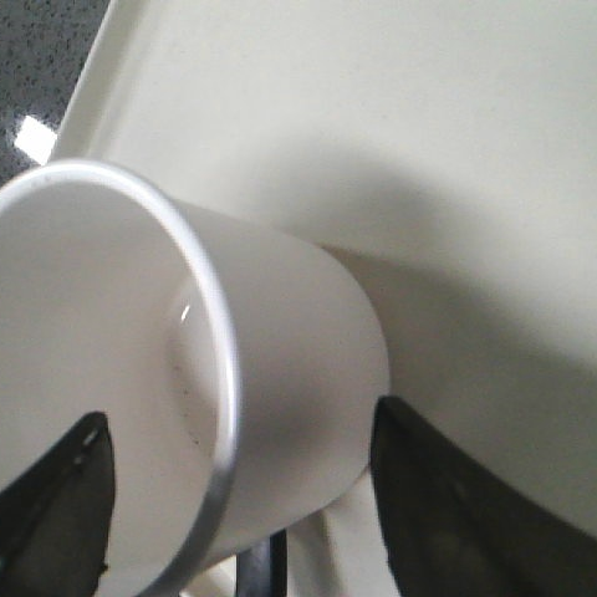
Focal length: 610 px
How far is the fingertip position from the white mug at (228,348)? Looks like 2.6 cm.
